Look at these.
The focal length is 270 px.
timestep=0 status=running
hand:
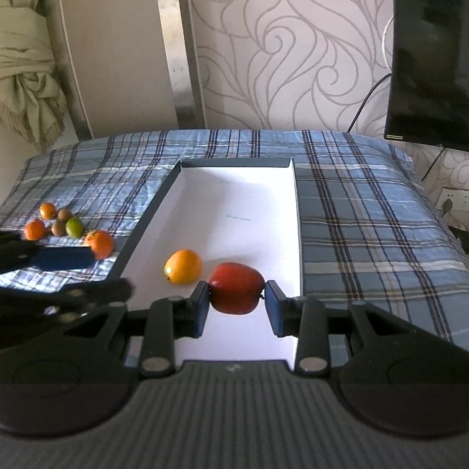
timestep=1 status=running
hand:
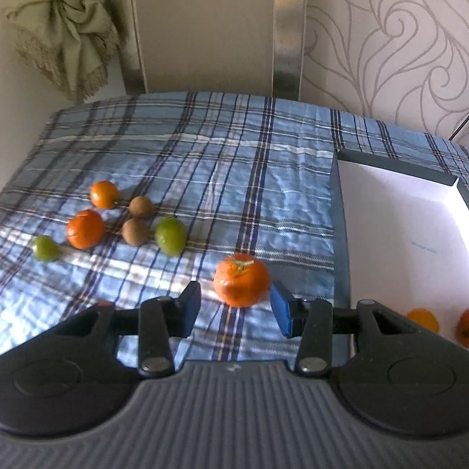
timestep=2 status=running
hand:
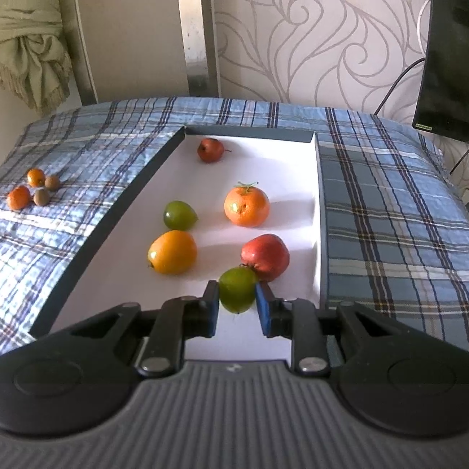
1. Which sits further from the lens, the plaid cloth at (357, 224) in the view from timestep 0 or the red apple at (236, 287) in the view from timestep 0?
the plaid cloth
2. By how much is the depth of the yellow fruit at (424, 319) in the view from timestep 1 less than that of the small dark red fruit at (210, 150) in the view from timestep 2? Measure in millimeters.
185 millimeters
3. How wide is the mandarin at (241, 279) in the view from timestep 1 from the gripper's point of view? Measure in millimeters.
approximately 40 millimeters
